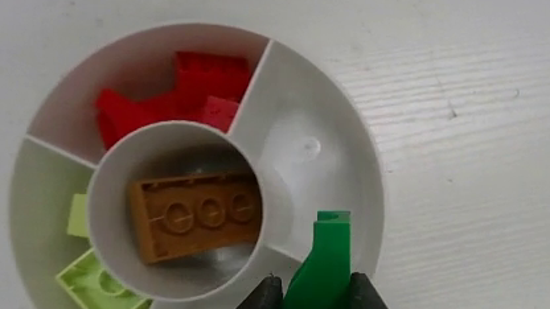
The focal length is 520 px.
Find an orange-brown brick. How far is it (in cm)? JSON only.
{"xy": [188, 215], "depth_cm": 21.1}
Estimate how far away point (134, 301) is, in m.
0.215
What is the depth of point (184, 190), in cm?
21.4
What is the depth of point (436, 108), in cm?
29.3
